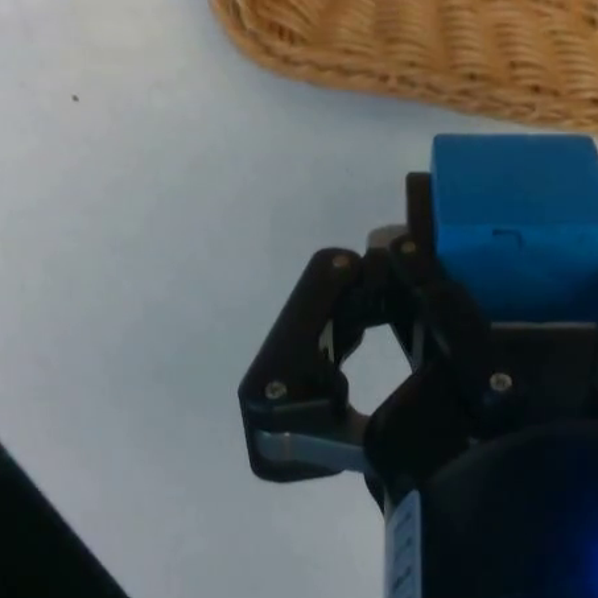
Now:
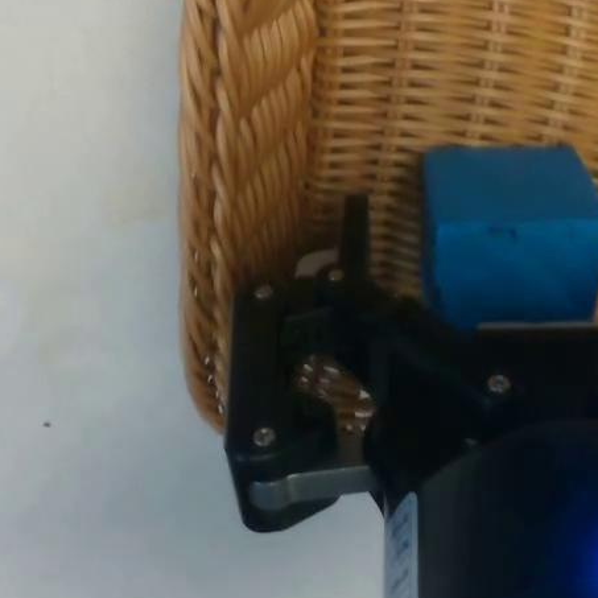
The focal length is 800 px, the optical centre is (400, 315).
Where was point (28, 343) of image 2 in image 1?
[63, 6]
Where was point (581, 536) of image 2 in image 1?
on the gripper
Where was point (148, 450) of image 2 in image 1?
[167, 137]
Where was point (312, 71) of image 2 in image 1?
out of view
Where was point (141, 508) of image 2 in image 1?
[160, 204]
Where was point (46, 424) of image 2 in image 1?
[75, 98]
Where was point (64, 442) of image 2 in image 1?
[91, 122]
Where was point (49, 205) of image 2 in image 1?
out of view
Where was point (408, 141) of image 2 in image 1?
out of view
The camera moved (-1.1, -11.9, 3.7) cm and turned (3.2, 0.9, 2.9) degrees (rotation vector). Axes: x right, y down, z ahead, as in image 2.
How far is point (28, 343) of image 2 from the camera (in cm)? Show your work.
Match in image 1: (63, 6)
Lens distortion: small
With the camera's turn undone = (63, 6) rotated by (-3.2, -0.9, -2.9) degrees = (41, 72)
Shift in y = 72 - 343 = -271 px
Pixels from centre = 72 - 315 = -243 px
Depth = (focal length * move down - pixels from centre * move ahead) / shift = (800 * (-11.9) - (-243) * 3.7) / (-271) = (-9520 - (-899.1)) / (-271) = -8620.9 / (-271) = 31.8 cm
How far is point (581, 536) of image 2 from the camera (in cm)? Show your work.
Match in image 1: it moves with the camera, so can't triangulate
Estimated depth: about 10.6 cm
